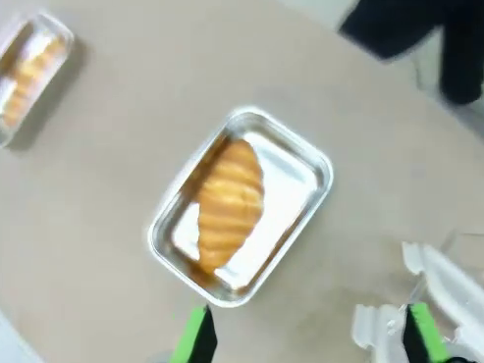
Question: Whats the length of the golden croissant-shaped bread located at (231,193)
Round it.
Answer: 0.12 metres

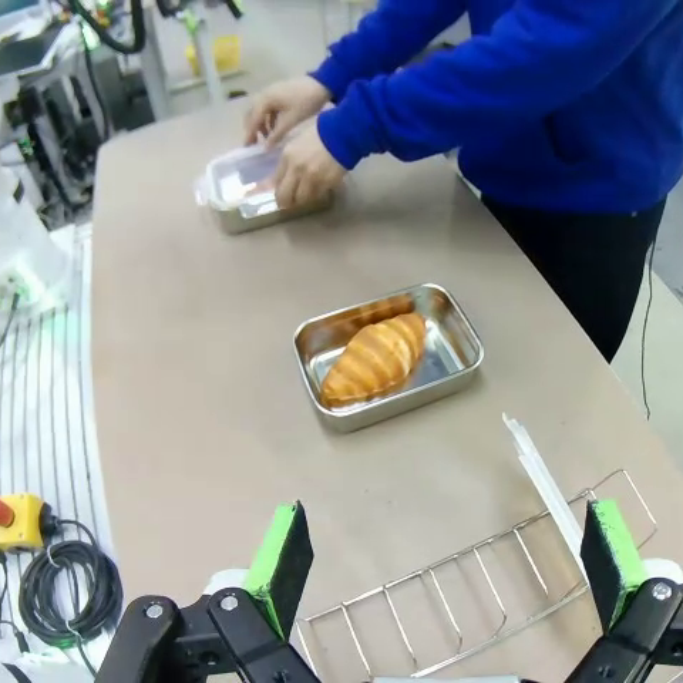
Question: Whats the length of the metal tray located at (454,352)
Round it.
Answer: 0.19 metres

